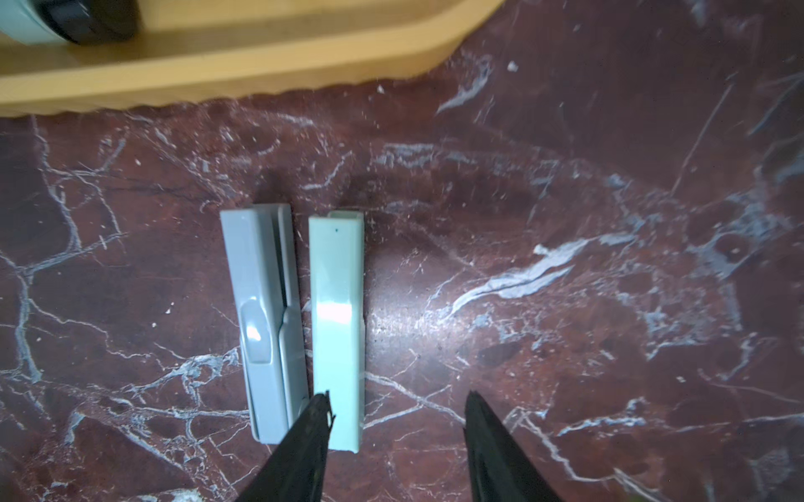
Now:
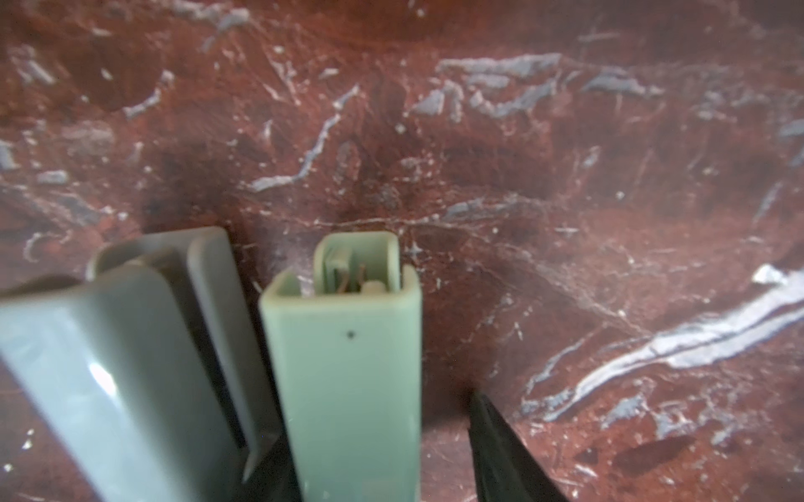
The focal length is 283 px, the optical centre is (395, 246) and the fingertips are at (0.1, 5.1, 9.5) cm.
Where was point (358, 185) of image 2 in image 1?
[349, 191]
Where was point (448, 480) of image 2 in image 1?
[384, 359]
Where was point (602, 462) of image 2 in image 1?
[471, 356]
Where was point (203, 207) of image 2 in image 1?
[281, 195]
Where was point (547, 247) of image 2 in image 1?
[432, 226]
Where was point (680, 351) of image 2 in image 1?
[504, 288]
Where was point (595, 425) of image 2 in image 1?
[465, 330]
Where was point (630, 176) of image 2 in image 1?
[467, 196]
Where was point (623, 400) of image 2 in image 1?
[478, 315]
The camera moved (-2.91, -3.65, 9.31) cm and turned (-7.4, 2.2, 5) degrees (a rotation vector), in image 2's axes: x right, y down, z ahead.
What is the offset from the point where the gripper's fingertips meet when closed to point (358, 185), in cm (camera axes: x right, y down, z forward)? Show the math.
Match in image 1: (349, 191)
Lens distortion: small, but non-square pixels can throw off triangulation
Depth by eye ≈ 7.6 cm
Right of the camera = (x - centre x) · depth / focal length = (358 - 395) · 7.6 / 283 = -1.0 cm
Down from the camera = (y - centre y) · depth / focal length = (185 - 246) · 7.6 / 283 = -1.6 cm
From the fingertips = (right, down, depth) - fingertips = (-1.0, -1.6, 7.6) - (0.1, 5.1, 9.5) = (-1.1, -6.7, -1.9) cm
Between the fingers? no
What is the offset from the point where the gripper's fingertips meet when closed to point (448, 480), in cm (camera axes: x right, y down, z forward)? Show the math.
Match in image 1: (384, 359)
Lens distortion: small
Without the rotation = (384, 359) rotated by (7.4, -2.2, -5) degrees = (382, 320)
Parallax in y = 320 - 480 = -160 px
Pixels from centre = 320 - 246 = 74 px
Depth = (focal length · move down - pixels from centre · move ahead) / parallax = (283 · (-3.65) - 74 · 9.31) / (-160) = (-1032.95 - 688.94) / (-160) = -1721.89 / (-160) = 10.8 cm
Right of the camera ≈ 2.0 cm
Down from the camera ≈ 8.3 cm
From the fingertips = (right, down, depth) - fingertips = (2.0, 8.3, 10.8) - (0.1, 5.1, 9.5) = (1.9, 3.2, 1.3) cm
Between the fingers? no
